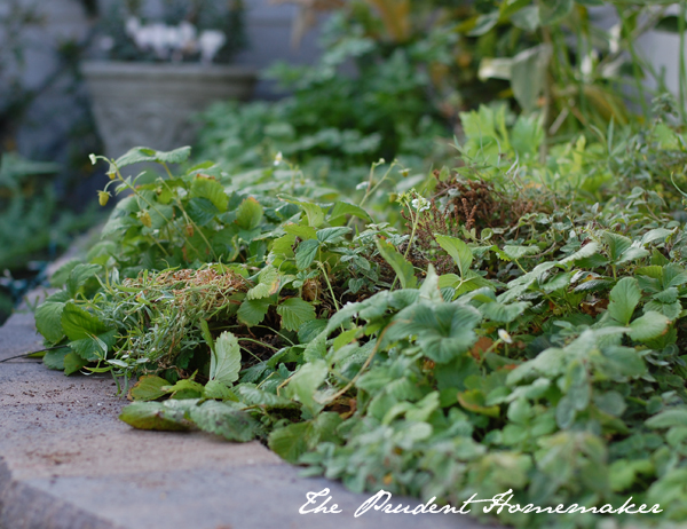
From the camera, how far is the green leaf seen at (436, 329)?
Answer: about 70.6 cm
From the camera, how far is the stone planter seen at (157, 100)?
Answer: about 246.9 cm
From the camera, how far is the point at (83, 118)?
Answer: about 277.6 cm
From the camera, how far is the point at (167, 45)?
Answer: about 254.3 cm
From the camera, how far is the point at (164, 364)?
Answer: about 86.6 cm
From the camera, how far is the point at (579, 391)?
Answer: about 63.9 cm
